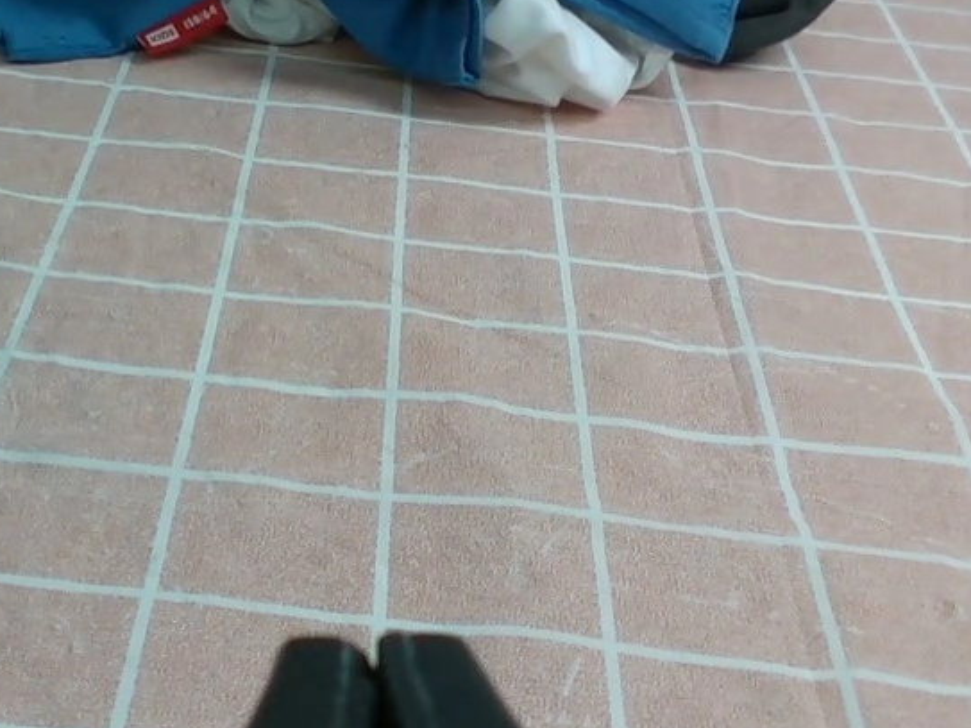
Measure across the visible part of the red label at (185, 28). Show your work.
Real span ~ 3.0 cm
Endpoints: (145, 49), (223, 10)
Span in the image = sqrt((223 - 145)**2 + (49 - 10)**2) = 87 px
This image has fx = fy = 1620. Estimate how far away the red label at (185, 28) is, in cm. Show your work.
Distance from the camera = focal length * real span / span in the image = 1620 * 3.0 / 87 = 55.9 cm
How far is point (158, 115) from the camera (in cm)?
52.2
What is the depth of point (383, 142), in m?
0.52
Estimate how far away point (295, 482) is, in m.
0.37
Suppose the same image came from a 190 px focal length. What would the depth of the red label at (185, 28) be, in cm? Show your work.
Distance from the camera = focal length * real span / span in the image = 190 * 3.0 / 87 = 6.6 cm
